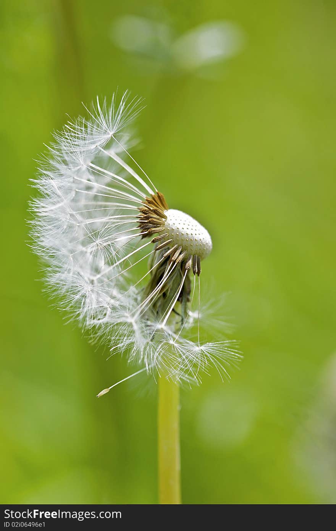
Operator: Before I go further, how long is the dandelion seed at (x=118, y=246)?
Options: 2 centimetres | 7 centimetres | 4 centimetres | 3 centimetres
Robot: 4 centimetres
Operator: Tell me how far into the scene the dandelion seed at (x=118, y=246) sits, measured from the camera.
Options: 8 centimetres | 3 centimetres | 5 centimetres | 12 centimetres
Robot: 12 centimetres
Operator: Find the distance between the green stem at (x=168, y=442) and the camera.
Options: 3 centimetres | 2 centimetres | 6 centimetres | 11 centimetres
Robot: 11 centimetres
